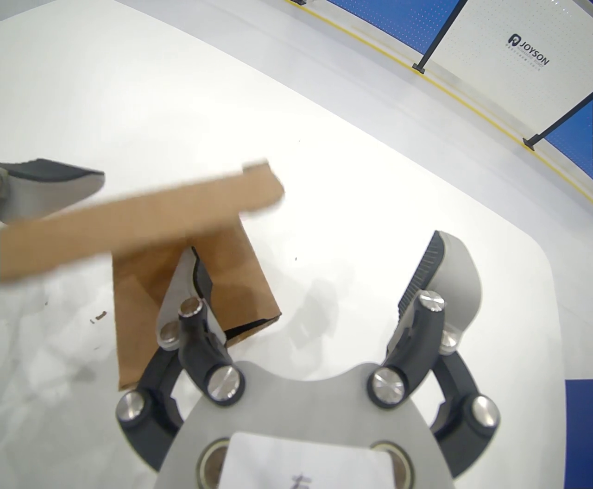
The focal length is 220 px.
The straight-line distance between the surface at column 257, row 161 and the surface at column 512, row 397 is 16.0 inches.
The straight-line distance between the surface at column 396, row 193 and the surface at column 77, row 388 is 15.3 inches.
The straight-line distance between the surface at column 370, row 170 and the surface at column 365, row 192 is 1.8 inches.
In camera coordinates, the surface at column 77, row 388 has a depth of 5.3 inches.
The camera's distance to the surface at column 370, row 170 comes out to 13.0 inches.
Along the camera's viewing axis, the surface at column 365, row 192 is 12.1 inches out.
Out of the surface at column 512, row 397 and the surface at column 133, row 28, the one further from the camera is the surface at column 133, row 28.
